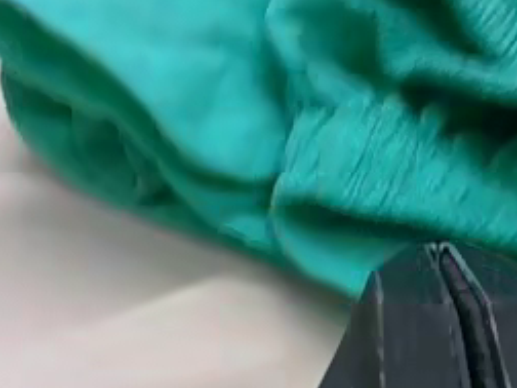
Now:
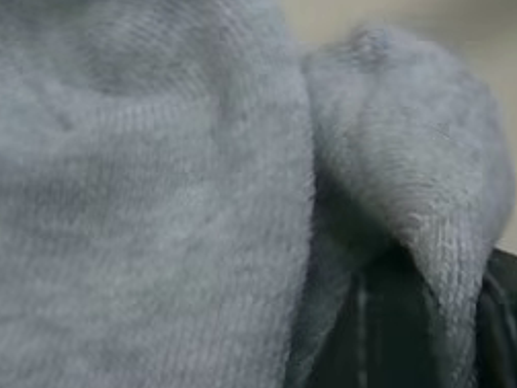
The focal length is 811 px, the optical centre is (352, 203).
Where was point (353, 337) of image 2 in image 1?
on the gripper
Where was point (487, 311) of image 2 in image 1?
on the gripper
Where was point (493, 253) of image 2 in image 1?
on the gripper
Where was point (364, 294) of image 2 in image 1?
on the gripper
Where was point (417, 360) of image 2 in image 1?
on the gripper
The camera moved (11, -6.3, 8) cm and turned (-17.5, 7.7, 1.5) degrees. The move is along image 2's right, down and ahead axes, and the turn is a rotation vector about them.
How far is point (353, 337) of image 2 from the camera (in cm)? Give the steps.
In image 1: it moves with the camera, so can't triangulate
Depth ≈ 6.7 cm
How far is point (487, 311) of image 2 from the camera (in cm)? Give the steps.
In image 1: it moves with the camera, so can't triangulate
Depth ≈ 7.2 cm
